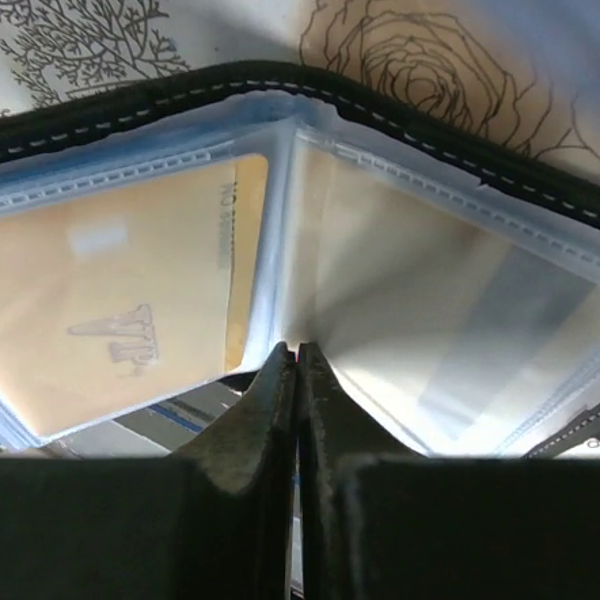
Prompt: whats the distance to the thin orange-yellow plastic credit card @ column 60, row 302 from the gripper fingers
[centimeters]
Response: 6.4cm.

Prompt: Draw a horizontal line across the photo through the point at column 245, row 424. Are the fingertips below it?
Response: No.

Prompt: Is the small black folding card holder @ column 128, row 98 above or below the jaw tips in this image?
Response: Above.

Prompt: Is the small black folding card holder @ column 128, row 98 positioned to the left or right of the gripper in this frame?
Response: Left.

